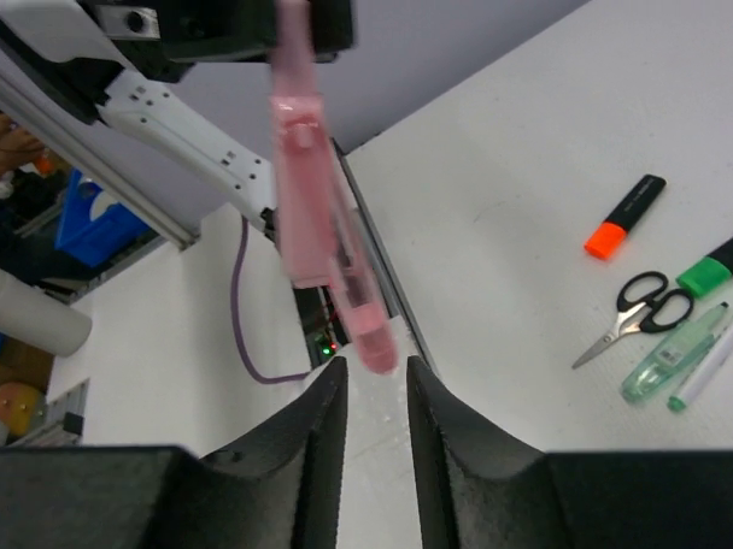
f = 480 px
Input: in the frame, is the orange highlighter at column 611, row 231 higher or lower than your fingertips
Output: The orange highlighter at column 611, row 231 is higher in the frame.
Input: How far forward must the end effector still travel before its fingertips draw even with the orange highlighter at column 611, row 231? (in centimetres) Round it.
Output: Roughly 26 cm.
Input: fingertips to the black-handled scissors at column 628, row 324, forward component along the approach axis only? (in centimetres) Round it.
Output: Still 17 cm.
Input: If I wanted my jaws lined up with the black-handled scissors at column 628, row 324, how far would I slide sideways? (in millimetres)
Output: About 221 mm right, I think.
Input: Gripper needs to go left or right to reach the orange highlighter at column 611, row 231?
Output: Right, no doubt.
